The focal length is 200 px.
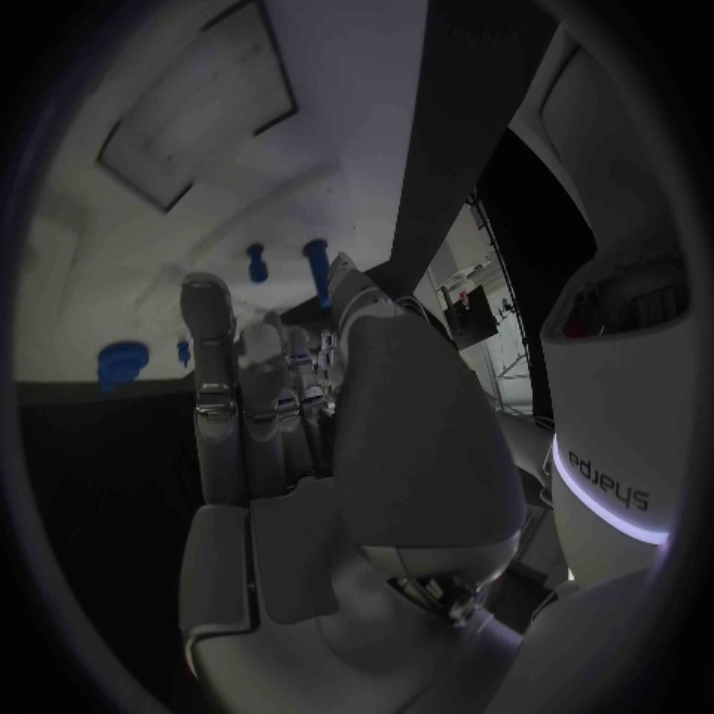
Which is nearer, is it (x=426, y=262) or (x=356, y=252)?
(x=356, y=252)

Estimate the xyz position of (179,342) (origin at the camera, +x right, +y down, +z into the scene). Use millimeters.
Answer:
(-182, -12, 167)

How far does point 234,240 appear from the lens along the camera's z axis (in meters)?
0.111

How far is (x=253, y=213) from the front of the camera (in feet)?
0.329

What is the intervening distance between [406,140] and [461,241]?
1524mm

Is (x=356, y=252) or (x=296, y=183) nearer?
(x=296, y=183)

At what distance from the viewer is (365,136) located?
8.6 cm

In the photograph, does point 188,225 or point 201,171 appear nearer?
point 201,171

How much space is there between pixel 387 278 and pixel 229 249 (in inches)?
9.92

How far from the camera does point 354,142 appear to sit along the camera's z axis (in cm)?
8.7

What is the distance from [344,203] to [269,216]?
53 millimetres

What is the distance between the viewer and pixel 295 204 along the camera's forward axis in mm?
110

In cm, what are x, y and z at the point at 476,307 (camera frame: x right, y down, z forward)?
(102.2, -32.5, 143.4)

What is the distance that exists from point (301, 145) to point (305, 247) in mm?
79

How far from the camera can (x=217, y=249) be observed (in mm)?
110

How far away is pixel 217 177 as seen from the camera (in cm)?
7.1

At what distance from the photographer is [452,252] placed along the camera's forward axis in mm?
1234

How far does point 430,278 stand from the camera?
4.726 feet

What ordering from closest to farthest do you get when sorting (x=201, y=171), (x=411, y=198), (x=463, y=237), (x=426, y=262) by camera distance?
(x=201, y=171) < (x=411, y=198) < (x=426, y=262) < (x=463, y=237)

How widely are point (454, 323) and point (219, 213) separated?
1647 millimetres

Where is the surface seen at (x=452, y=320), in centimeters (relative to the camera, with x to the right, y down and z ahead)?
(80.5, -23.1, 146.5)

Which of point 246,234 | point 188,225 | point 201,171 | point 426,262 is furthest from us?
point 426,262

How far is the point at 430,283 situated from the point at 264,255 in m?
1.518
